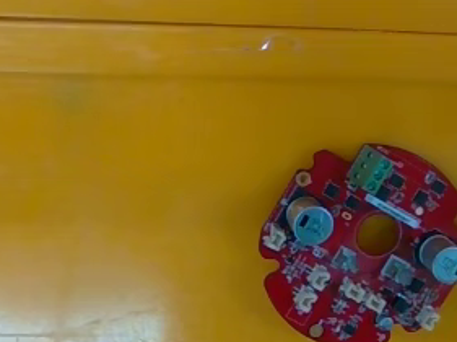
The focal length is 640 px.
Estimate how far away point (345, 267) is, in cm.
27.3
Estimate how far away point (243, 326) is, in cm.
29.3
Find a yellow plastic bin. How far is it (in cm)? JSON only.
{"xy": [62, 166], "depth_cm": 26.0}
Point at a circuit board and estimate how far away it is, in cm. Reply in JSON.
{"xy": [322, 279], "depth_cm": 27.0}
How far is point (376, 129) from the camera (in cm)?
26.5
